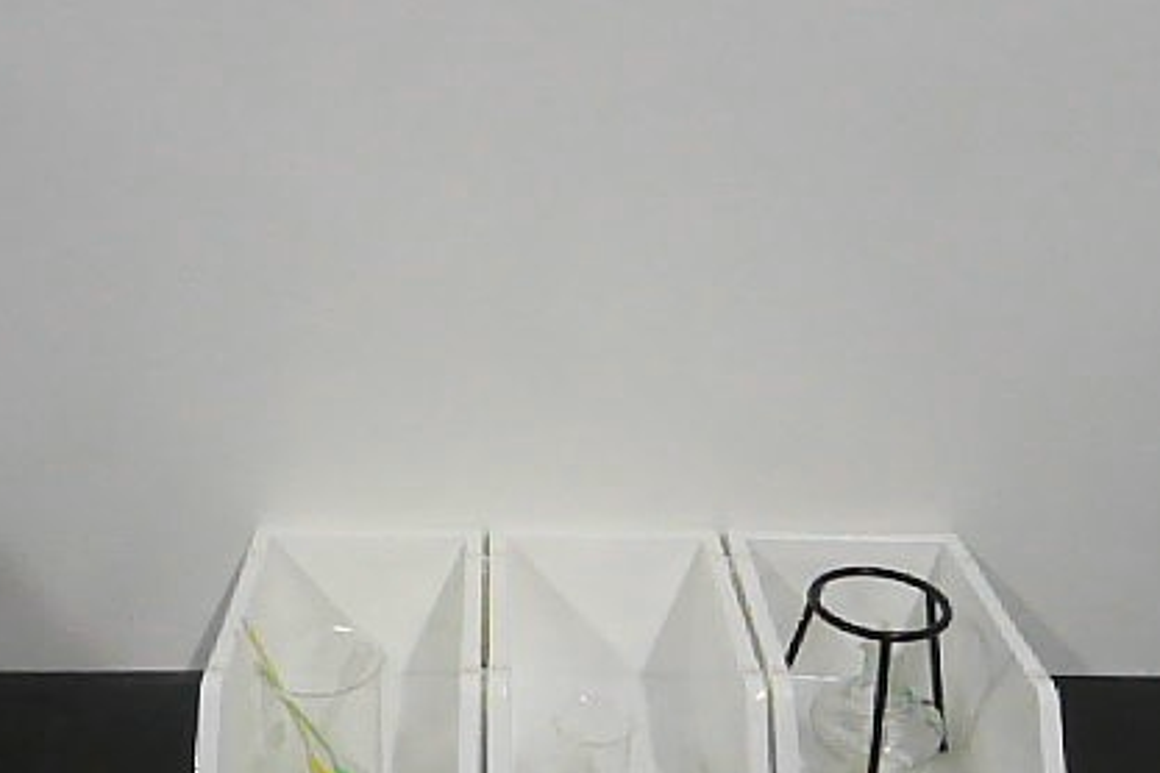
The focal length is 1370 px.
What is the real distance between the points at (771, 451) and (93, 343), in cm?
44.1
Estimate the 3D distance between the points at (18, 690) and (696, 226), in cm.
56.0
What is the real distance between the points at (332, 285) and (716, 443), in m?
0.267
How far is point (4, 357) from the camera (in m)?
0.875
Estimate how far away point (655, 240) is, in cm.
84.0
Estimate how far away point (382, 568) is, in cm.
92.0
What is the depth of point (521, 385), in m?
0.881
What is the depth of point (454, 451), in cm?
90.2
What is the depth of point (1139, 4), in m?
0.784
